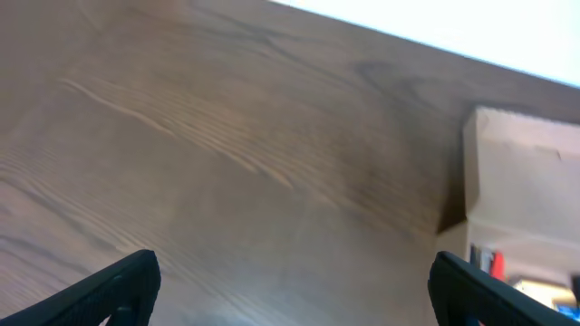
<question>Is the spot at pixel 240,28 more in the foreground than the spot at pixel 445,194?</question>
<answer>no</answer>
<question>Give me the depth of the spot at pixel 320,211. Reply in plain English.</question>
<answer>42.2 centimetres from the camera.</answer>
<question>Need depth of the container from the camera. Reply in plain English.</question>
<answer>Looks like 33.2 centimetres.</answer>
